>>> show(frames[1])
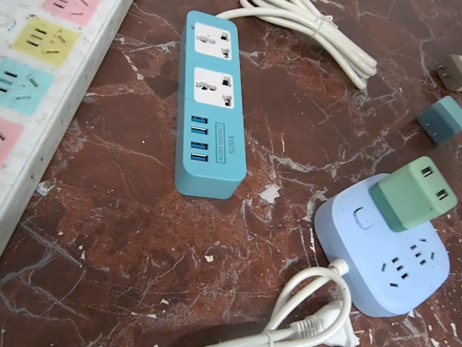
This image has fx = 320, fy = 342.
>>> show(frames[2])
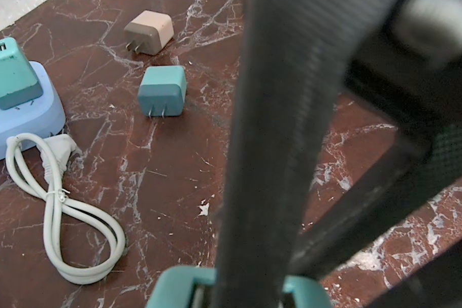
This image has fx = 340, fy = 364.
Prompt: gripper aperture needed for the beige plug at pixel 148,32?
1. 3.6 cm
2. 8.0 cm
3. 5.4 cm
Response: 3. 5.4 cm

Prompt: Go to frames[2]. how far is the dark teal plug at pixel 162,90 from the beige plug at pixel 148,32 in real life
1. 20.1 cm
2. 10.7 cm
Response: 2. 10.7 cm

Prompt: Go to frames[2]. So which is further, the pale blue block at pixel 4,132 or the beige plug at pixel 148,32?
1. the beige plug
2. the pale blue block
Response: 1. the beige plug

